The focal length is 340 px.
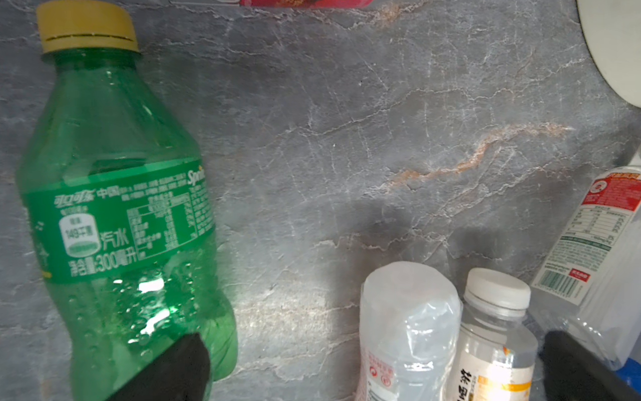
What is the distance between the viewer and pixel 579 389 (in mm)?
75

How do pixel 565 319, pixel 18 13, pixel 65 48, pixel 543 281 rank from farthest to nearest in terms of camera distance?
pixel 543 281, pixel 565 319, pixel 18 13, pixel 65 48

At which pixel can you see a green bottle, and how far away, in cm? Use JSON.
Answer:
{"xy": [114, 205], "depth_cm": 13.1}

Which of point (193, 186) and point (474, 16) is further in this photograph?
point (474, 16)

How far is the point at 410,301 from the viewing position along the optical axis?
0.173 metres

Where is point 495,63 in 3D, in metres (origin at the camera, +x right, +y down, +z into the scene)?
(0.129, -0.094, 0.226)

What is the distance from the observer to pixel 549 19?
0.232 meters

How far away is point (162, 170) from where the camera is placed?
0.138 meters

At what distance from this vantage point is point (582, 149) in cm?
26.1

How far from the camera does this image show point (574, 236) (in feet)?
0.776

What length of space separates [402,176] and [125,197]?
0.508ft

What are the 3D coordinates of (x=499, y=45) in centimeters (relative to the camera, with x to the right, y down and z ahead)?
(13.3, -10.7, 22.5)

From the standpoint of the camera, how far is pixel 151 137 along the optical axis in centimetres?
14.0

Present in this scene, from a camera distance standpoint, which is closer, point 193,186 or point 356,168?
point 193,186

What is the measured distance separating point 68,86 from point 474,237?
9.67 inches

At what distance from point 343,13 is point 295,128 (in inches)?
2.83

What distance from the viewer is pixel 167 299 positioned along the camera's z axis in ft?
0.477
